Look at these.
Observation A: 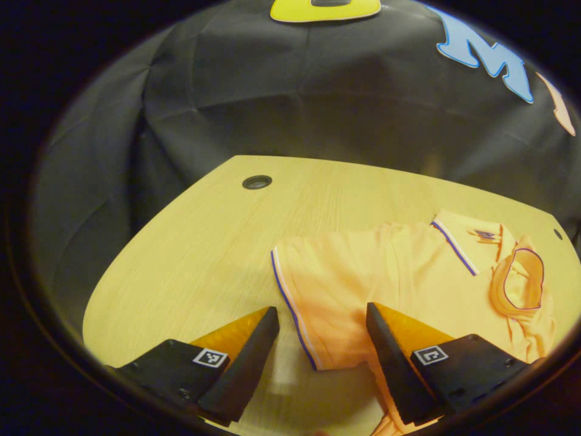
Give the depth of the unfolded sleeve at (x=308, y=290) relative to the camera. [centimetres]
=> approximately 16.8cm
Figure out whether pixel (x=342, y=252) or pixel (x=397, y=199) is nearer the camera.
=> pixel (x=342, y=252)
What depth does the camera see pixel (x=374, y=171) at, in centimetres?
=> approximately 38.5cm
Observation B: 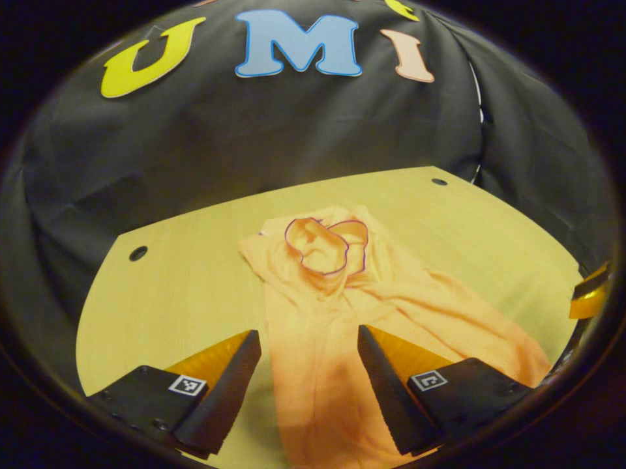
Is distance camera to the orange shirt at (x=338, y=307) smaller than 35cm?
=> yes
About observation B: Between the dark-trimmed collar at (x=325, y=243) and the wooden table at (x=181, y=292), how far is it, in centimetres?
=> approximately 25.9cm
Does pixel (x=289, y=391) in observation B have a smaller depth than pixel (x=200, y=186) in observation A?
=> yes
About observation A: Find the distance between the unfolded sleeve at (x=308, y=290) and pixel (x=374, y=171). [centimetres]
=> approximately 33.6cm
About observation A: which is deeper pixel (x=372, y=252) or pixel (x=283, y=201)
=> pixel (x=283, y=201)
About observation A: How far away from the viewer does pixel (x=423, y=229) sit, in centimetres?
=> approximately 22.1cm
